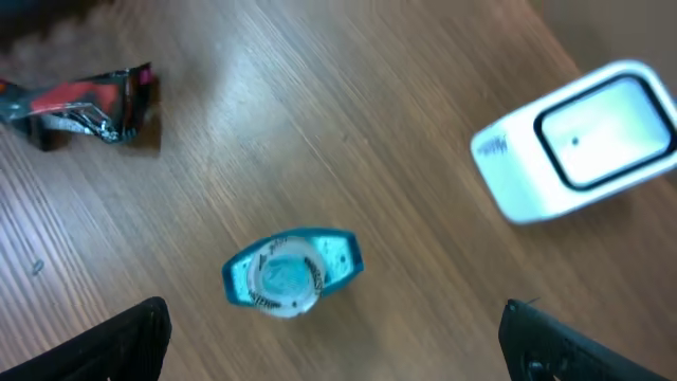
**Question:** Tell me the gap between the fingertips and the scanner near (x=582, y=139).
**Answer:** Approximately 10.5 in.

